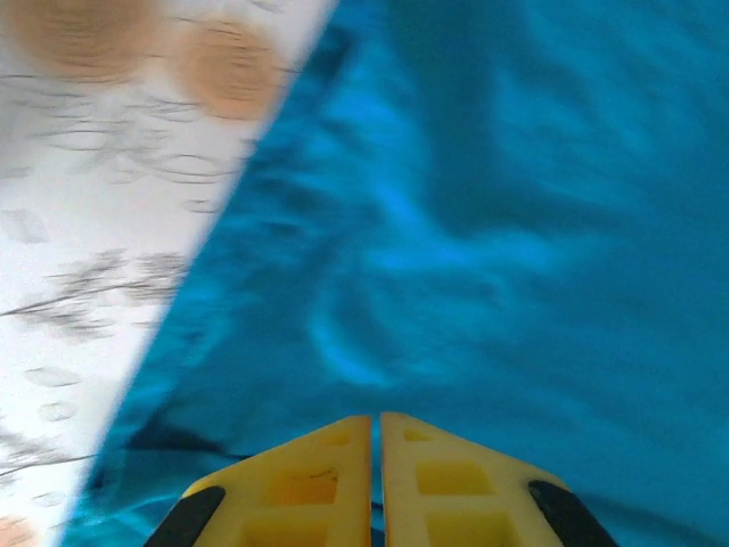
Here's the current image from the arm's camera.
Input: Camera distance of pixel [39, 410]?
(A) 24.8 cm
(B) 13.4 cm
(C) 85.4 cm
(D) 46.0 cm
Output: (B) 13.4 cm
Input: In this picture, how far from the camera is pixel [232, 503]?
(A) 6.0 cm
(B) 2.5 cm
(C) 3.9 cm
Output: (A) 6.0 cm
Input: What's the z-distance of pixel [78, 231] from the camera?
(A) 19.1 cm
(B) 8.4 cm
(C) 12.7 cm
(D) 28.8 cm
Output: (C) 12.7 cm
